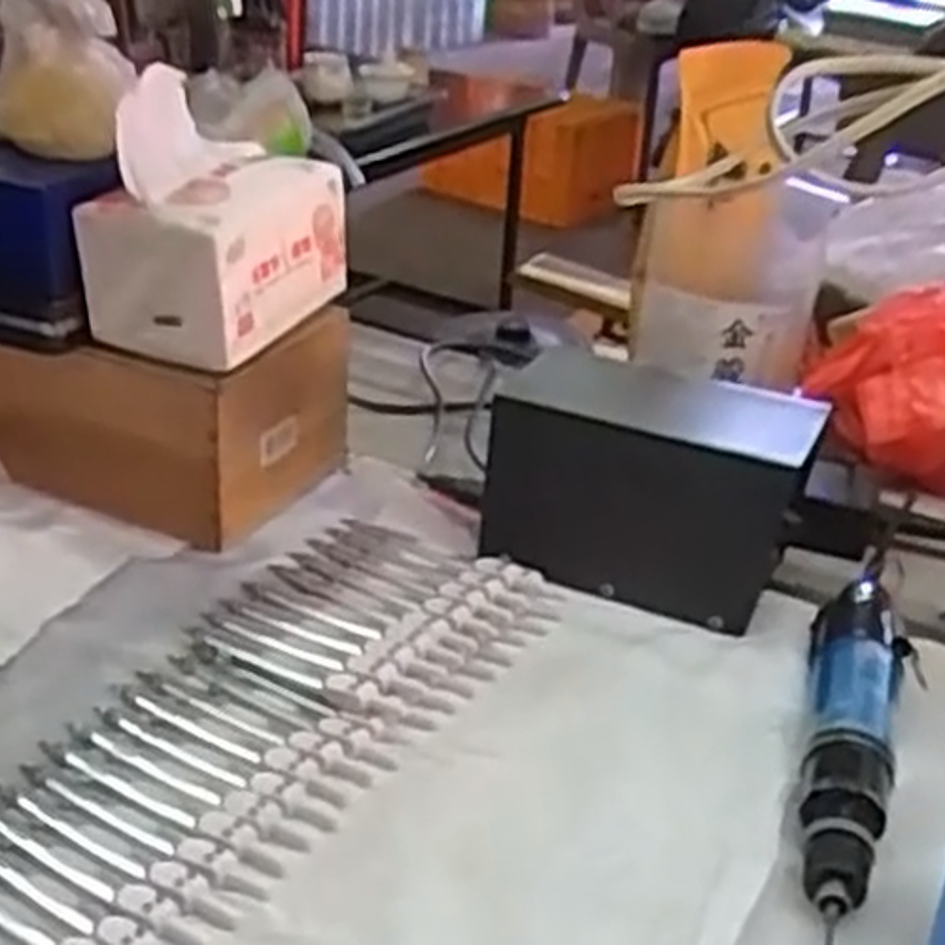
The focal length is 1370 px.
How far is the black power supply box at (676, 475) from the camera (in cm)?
73.0
